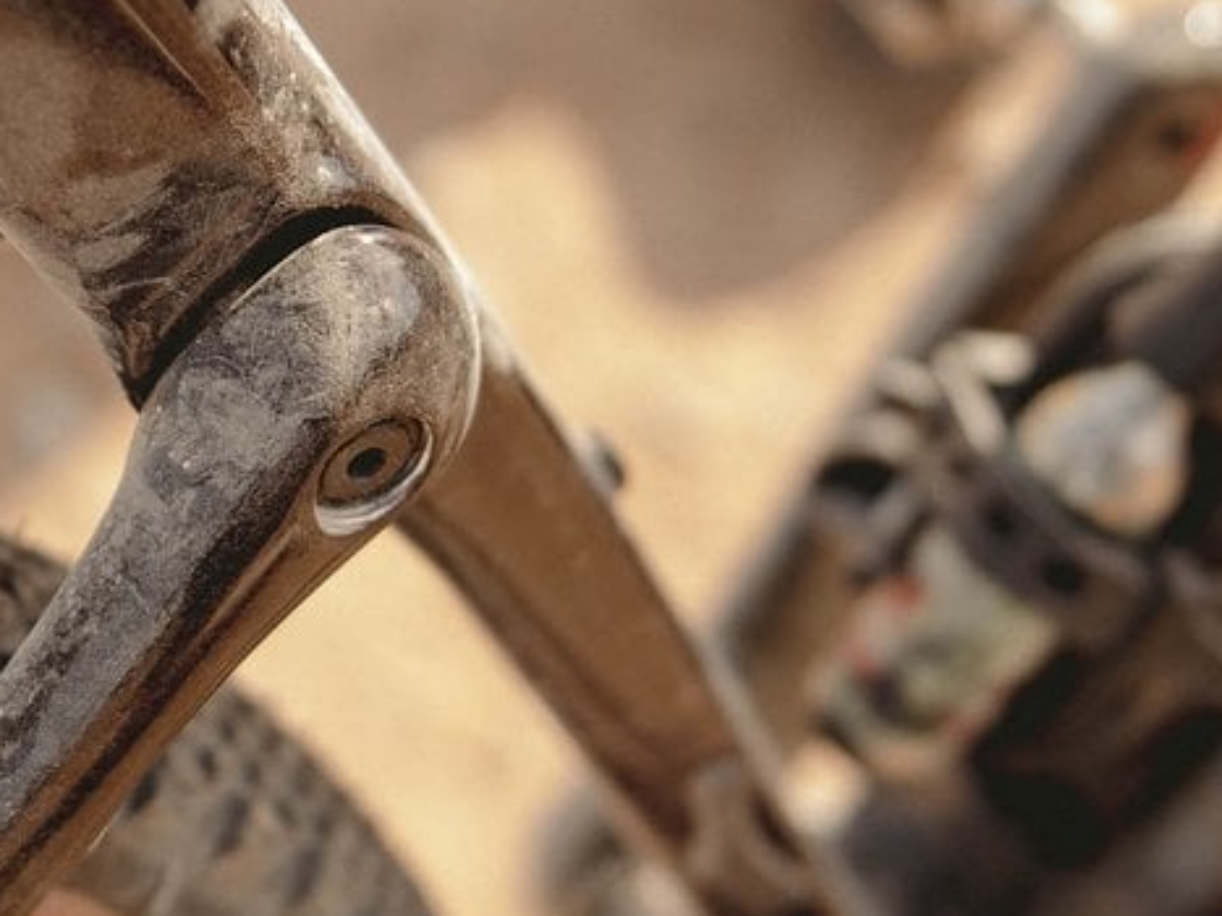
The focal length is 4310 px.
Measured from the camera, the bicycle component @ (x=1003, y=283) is 75.1 cm away.
